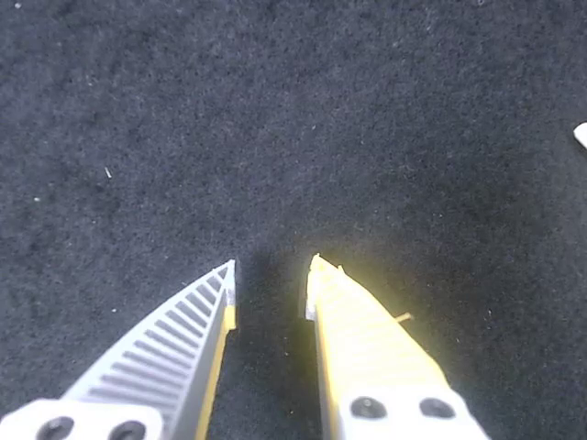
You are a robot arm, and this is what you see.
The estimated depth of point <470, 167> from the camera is 14.1 cm.
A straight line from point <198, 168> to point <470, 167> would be 9.0 cm long.
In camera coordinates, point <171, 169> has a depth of 13.0 cm.
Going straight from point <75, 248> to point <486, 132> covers 13.8 cm.
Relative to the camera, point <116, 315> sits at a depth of 12.9 cm.
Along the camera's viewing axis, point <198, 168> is 13.1 cm out.
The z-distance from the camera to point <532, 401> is 14.5 cm.
